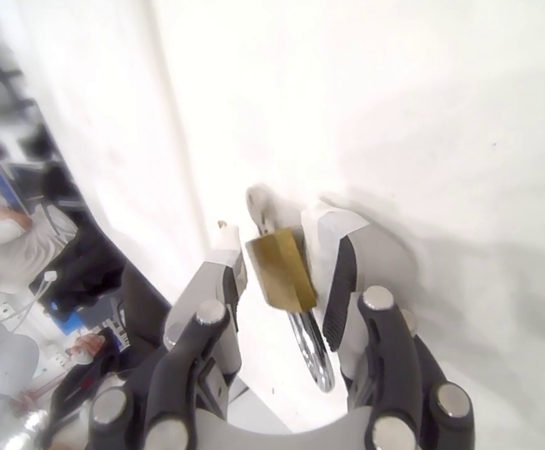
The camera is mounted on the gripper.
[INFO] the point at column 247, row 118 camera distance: 11.4 cm
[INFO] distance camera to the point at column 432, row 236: 8.0 cm
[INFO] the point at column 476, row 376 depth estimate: 9.1 cm
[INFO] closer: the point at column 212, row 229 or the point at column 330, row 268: The point at column 330, row 268
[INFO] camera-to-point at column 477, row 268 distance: 7.4 cm
